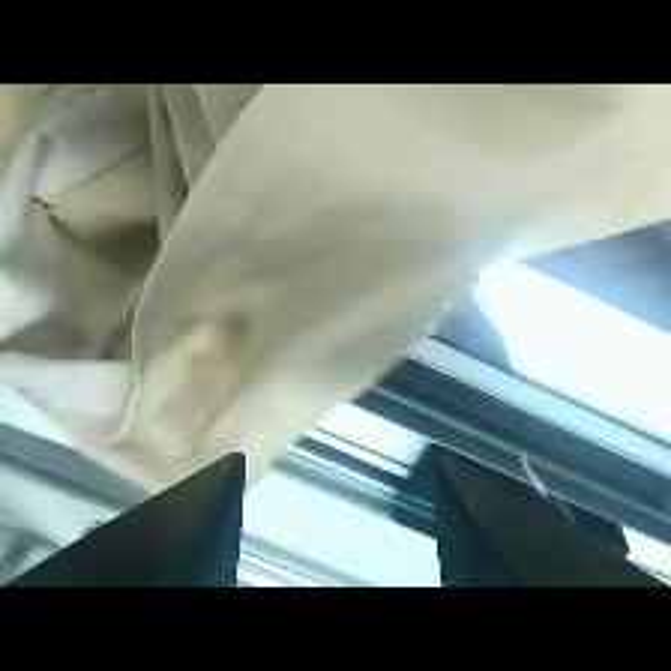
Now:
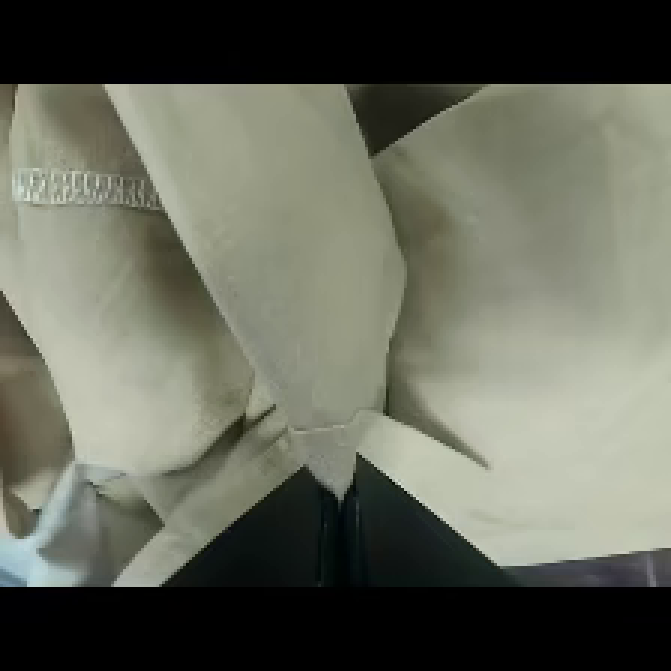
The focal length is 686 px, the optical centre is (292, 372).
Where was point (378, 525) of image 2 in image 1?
on the gripper
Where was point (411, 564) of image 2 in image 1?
on the gripper
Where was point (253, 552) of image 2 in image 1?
on the gripper
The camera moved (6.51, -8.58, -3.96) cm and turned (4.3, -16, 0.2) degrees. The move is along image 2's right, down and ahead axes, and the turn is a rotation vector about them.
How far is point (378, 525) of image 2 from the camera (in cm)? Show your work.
In image 1: it moves with the camera, so can't triangulate
Estimated depth ≈ 12.5 cm
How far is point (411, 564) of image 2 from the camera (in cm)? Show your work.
In image 1: it moves with the camera, so can't triangulate
Estimated depth ≈ 10.8 cm
